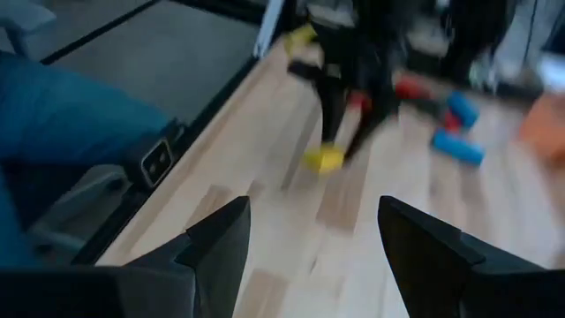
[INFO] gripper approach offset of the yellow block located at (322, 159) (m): 0.20
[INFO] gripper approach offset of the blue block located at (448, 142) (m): 0.32
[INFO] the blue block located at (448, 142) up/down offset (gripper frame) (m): down: 0.07
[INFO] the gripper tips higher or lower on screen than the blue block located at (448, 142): lower
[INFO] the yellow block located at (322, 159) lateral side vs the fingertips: right
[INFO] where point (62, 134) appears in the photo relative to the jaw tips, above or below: above
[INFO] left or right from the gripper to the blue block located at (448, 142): right
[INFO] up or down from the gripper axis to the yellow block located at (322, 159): down
